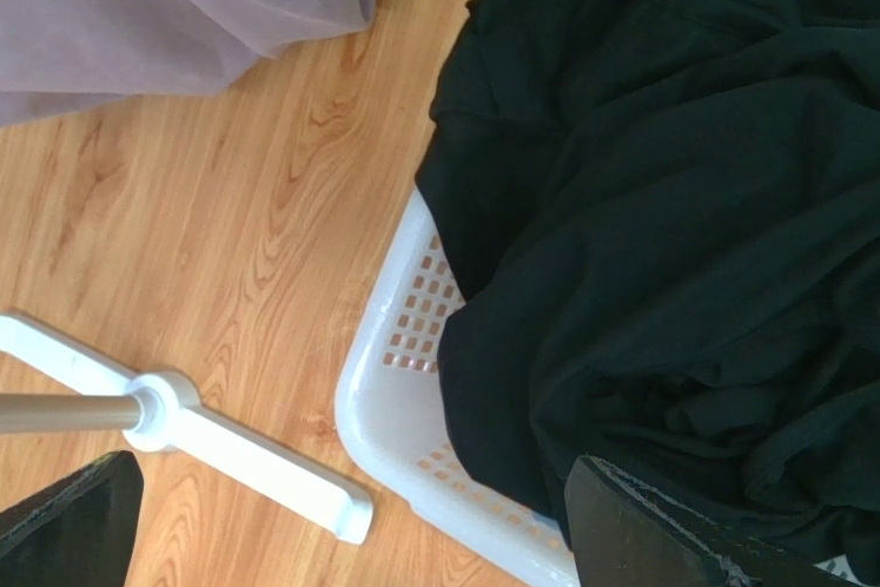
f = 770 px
the white basket at column 390, row 420 offset left or right of the jaws	16 mm right
the black garment at column 720, row 186 left/right of gripper	right
the pink cloth at column 45, row 31 depth value	432 mm
fingertip-to-pink cloth at column 45, row 31 lateral offset	180 mm left
the white basket at column 390, row 420 depth (from camera)	391 mm
